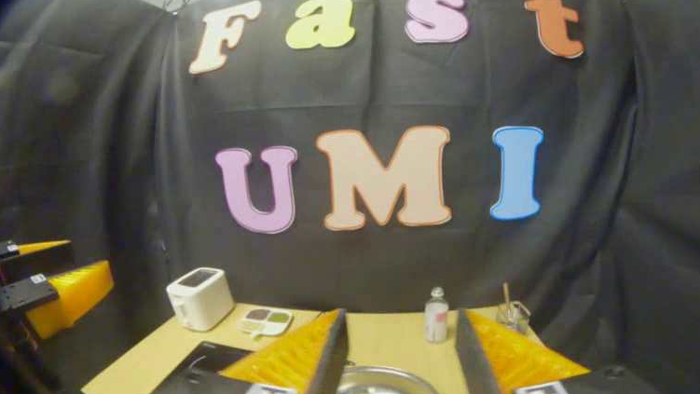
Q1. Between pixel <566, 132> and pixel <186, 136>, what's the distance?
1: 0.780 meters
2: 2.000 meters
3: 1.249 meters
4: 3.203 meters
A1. 3

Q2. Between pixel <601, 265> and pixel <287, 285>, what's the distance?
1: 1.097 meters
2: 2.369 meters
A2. 1

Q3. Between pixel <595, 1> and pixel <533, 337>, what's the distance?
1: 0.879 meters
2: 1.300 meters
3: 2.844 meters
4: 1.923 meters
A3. 2

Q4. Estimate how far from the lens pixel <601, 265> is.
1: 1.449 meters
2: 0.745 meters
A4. 2

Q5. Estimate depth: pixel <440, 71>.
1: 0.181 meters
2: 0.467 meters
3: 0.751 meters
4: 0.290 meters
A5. 3

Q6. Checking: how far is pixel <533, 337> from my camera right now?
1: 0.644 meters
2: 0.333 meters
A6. 1

